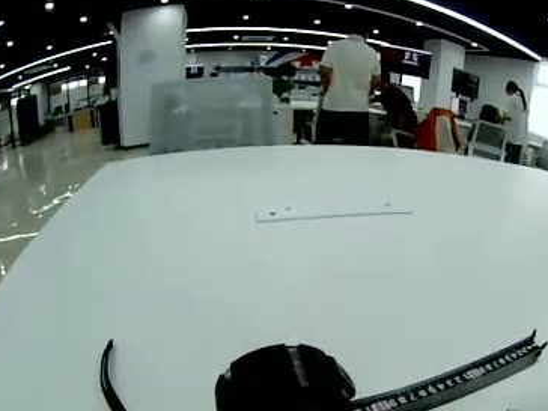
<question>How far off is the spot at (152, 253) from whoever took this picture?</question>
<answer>It's about 0.43 m away.</answer>
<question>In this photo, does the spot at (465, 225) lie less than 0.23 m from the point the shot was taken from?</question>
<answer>nope</answer>
